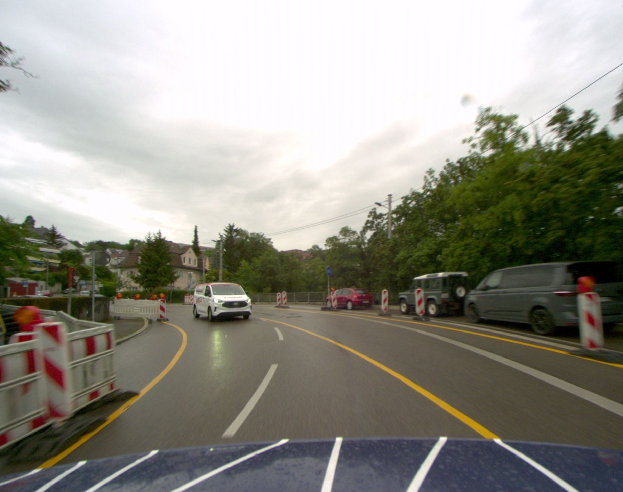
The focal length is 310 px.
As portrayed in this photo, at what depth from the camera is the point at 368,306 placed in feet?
66.6

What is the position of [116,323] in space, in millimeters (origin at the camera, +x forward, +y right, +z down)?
(15210, -9181, 3754)

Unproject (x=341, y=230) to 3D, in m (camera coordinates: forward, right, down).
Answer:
(28.31, 2.88, -1.33)

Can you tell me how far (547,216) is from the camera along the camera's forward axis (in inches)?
514

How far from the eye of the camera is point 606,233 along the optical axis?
32.9 feet

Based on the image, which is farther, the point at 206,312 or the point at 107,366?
the point at 206,312

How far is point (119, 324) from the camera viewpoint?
15.0 meters

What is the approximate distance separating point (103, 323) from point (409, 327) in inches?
531

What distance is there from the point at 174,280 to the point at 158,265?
354 cm

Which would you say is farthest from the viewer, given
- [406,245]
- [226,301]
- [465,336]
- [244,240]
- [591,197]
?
[244,240]

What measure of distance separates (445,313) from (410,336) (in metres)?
4.32

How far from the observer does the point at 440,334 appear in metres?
9.26

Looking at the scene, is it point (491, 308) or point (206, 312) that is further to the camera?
point (206, 312)

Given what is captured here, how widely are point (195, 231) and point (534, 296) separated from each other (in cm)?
7992

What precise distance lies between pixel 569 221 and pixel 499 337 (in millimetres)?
5440

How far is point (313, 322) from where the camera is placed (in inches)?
552

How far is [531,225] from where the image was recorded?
13.5m

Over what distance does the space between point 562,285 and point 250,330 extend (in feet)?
33.1

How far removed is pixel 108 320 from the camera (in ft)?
51.4

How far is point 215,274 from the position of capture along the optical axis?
4739cm

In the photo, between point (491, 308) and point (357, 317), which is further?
point (357, 317)

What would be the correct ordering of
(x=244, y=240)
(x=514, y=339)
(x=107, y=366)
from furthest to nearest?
(x=244, y=240)
(x=514, y=339)
(x=107, y=366)

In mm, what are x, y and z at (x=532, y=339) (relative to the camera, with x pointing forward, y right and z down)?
(7529, 5969, 2478)
